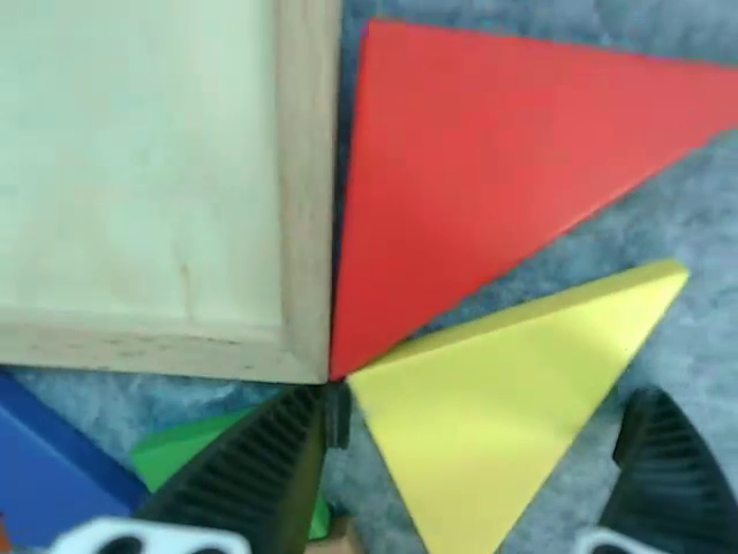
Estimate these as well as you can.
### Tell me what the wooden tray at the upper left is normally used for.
It is normally used for holding or storing smaller items.

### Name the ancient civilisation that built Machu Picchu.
Machu Picchu was built by the Inca.

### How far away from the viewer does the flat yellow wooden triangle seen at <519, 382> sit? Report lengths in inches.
4.2

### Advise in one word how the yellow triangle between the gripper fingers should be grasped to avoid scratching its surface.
Gently

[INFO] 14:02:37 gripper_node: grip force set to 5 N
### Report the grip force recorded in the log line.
The grip force was set to 5 N.

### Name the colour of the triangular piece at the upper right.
The triangular piece at the upper right is red.

